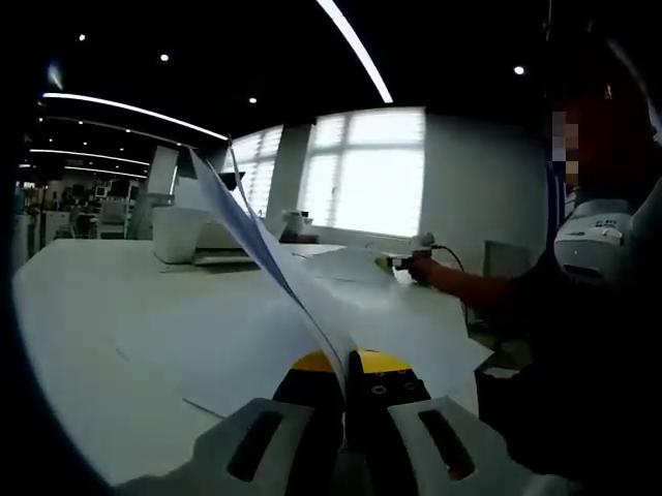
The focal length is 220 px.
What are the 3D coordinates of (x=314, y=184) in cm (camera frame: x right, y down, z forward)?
(-44.8, -93.7, 305.3)

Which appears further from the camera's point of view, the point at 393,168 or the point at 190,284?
the point at 393,168

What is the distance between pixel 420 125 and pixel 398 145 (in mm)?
417

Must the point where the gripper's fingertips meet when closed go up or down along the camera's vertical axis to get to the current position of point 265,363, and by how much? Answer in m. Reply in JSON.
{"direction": "down", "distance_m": 0.057}

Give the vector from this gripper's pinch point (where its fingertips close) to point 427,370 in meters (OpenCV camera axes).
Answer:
(0.088, 0.076, 0.065)

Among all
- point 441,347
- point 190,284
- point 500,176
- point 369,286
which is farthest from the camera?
point 500,176

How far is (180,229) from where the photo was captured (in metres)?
0.41

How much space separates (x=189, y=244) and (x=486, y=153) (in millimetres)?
2829

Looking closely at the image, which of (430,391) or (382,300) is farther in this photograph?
(382,300)

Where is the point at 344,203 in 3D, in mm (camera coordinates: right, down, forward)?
(-10, -606, 2845)

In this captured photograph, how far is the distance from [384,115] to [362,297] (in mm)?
2951

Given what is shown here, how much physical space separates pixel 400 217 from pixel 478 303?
212.5 cm

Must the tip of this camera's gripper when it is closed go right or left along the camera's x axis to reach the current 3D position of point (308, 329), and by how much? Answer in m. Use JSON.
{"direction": "left", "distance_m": 0.045}

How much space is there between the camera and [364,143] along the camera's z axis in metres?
2.73

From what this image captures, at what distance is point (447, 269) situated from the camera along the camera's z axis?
0.59m

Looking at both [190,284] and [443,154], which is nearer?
[190,284]

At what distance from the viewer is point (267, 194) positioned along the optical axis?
3.42m

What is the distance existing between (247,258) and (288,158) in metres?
3.11

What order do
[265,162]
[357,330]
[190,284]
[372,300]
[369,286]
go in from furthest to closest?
[265,162] > [369,286] > [372,300] > [190,284] > [357,330]

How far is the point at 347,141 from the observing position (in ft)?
9.32

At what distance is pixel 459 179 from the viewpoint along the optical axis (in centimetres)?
219.0

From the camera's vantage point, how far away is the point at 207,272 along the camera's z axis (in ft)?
1.47

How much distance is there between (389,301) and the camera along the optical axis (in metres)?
0.45

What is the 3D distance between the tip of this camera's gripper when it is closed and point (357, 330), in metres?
0.17

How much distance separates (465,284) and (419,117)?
2.69 metres

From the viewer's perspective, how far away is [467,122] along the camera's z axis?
6.866ft

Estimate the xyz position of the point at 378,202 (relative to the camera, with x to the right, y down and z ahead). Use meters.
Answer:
(0.403, -0.584, 2.655)
